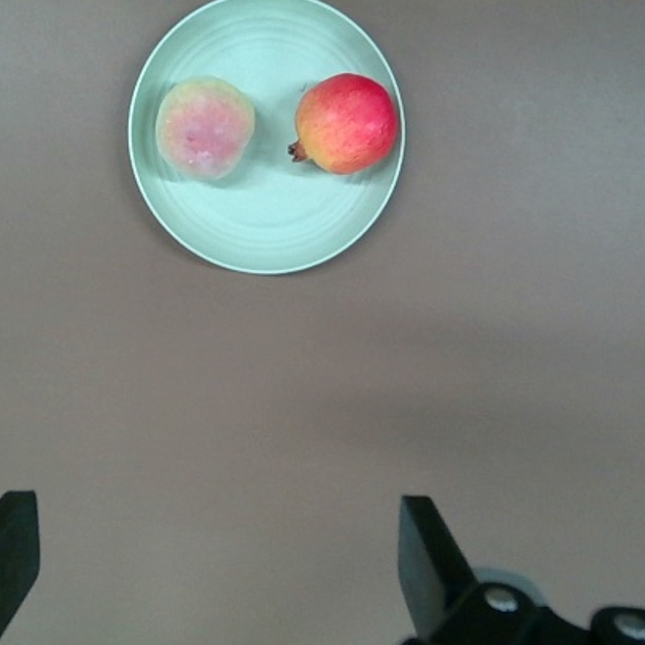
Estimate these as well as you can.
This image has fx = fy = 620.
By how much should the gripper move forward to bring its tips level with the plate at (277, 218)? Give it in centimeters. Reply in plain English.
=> Counting only the direction the gripper points, the plate at (277, 218) is ahead of the jaw tips by 38.3cm.
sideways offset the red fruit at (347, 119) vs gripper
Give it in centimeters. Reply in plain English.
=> The arm's lateral step to align the jaws with the red fruit at (347, 119) is 7.5cm to the right.
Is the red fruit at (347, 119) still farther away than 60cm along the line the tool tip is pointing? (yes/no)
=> No.
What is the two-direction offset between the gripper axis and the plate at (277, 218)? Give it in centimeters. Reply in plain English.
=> To center the plate at (277, 218) on the tool axis, the gripper moves 2.5cm to the right and 7.4cm up.
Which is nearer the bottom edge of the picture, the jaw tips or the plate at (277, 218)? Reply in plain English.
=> The jaw tips are nearer the bottom of the picture than the plate at (277, 218).
